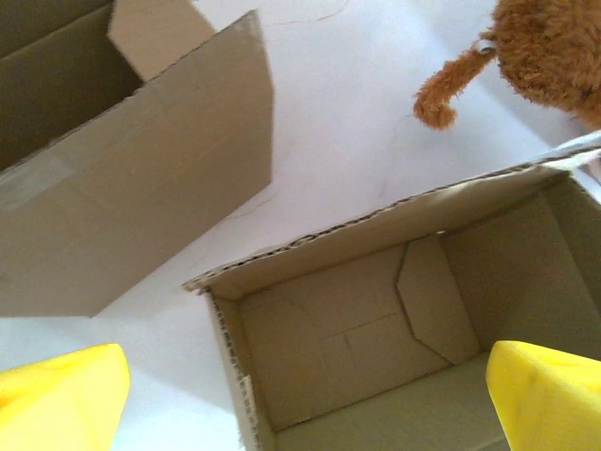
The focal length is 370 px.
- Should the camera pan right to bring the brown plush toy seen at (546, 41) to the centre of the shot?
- Yes
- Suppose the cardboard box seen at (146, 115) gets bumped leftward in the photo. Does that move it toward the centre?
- No
